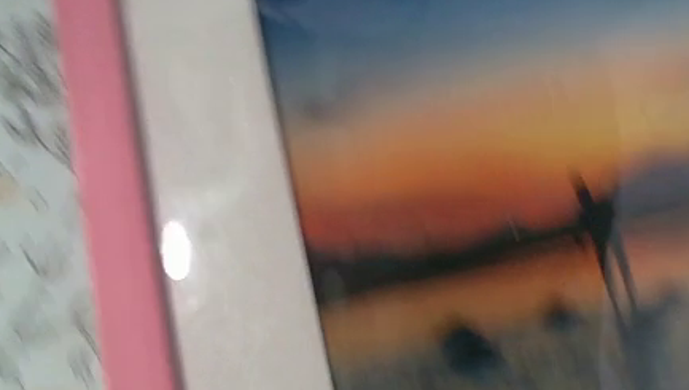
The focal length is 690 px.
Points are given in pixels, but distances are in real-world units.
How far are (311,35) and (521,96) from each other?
82 mm

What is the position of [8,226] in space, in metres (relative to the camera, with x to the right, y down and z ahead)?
(-0.117, 0.011, 0.246)

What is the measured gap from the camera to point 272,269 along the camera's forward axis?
0.790 ft

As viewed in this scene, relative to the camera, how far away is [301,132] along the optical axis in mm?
250

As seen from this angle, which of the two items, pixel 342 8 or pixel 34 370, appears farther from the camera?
pixel 342 8

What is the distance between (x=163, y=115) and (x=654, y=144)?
184 millimetres

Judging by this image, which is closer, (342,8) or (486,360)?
(486,360)

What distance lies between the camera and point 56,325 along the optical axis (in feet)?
0.781

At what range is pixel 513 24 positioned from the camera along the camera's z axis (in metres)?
0.263

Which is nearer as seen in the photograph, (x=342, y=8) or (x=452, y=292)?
(x=452, y=292)

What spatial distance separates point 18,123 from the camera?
25.5cm

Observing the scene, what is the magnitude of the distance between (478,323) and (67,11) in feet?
0.612

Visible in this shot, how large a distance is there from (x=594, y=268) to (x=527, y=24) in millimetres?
98

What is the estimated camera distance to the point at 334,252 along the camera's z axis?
0.238m

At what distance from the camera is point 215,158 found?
25.1 centimetres

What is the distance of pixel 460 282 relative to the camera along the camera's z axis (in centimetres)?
23.6

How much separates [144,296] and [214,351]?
0.031 metres

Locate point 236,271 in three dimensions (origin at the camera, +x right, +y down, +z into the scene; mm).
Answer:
(-37, 27, 241)

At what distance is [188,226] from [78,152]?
0.047m

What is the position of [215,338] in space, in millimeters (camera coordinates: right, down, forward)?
(-44, 49, 236)

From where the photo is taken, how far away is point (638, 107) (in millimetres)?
256
